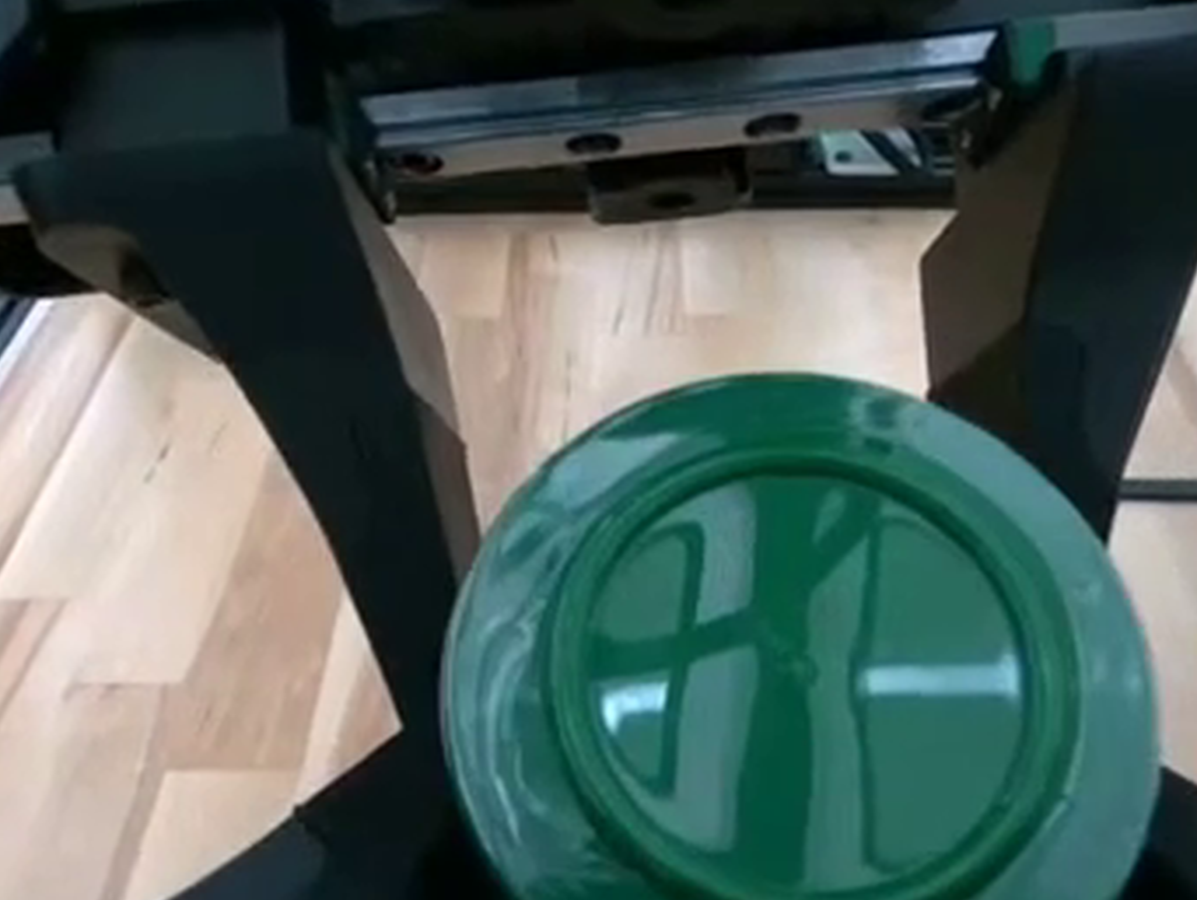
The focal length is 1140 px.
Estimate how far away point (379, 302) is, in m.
0.107
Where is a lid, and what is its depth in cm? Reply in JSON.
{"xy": [799, 691], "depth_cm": 7.0}
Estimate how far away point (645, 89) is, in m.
0.120
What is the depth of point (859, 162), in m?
0.605
